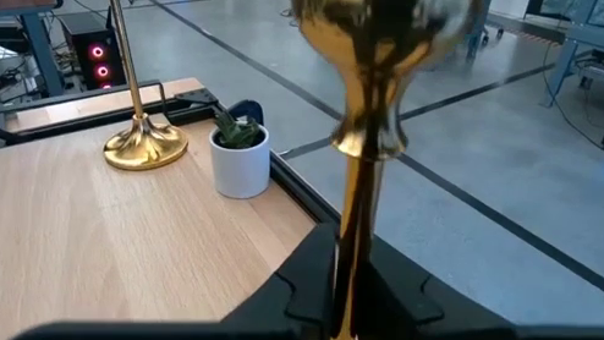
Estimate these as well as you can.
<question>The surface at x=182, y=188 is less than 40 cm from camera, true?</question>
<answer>Yes.</answer>
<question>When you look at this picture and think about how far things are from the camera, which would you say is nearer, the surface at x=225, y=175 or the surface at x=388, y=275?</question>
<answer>The surface at x=388, y=275.</answer>
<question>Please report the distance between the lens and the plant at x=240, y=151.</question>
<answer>47.8 cm.</answer>
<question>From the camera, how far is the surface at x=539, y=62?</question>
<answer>346.4 cm.</answer>
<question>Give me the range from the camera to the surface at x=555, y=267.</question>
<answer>155.3 cm.</answer>
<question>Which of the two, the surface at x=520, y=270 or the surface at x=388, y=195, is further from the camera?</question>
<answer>The surface at x=388, y=195.</answer>
